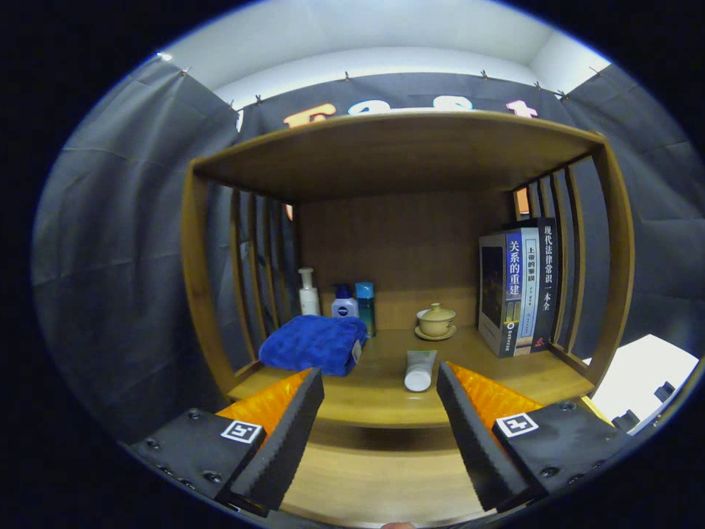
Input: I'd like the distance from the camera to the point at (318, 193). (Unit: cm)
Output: About 53.9 centimetres
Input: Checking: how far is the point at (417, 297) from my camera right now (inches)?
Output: About 21.9 inches
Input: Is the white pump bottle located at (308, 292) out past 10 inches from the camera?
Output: Yes
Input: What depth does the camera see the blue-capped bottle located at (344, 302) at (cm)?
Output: About 53.3 centimetres
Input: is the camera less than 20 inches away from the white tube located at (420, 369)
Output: Yes
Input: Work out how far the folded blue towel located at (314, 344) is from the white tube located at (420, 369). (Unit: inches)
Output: About 7.3 inches
